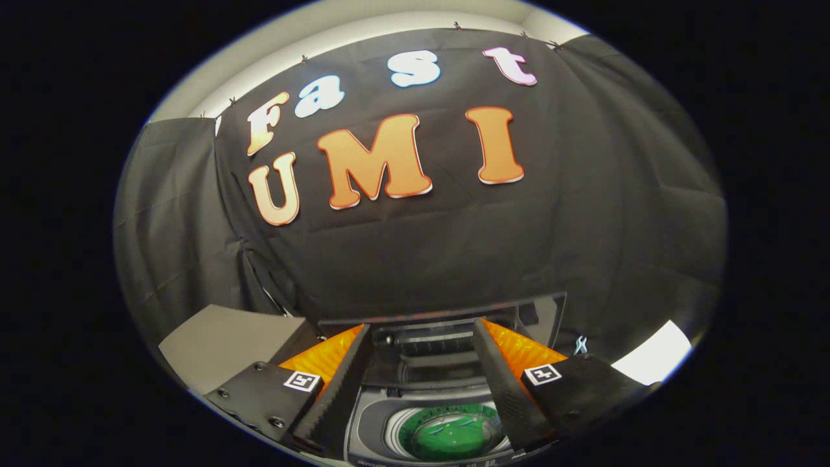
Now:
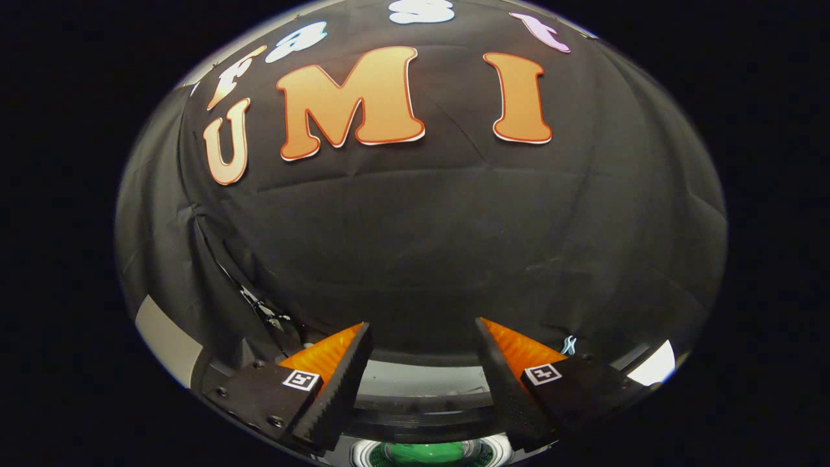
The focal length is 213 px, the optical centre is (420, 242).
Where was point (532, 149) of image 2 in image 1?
[510, 186]
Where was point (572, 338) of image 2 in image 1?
[582, 339]
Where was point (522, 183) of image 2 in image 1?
[506, 213]
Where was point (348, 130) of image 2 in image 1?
[380, 187]
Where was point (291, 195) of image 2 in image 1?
[337, 234]
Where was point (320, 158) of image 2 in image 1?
[360, 207]
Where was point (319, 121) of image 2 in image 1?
[357, 179]
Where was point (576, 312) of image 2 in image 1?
[579, 314]
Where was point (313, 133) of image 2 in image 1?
[354, 189]
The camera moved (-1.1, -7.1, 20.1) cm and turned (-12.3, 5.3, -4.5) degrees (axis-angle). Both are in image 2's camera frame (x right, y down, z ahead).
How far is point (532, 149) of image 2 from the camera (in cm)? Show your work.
In image 1: (510, 186)
Lens distortion: too large to triangulate
Estimated depth: about 41.8 cm
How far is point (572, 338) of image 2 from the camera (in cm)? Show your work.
In image 1: (582, 339)
Lens distortion: too large to triangulate
Estimated depth: about 84.4 cm
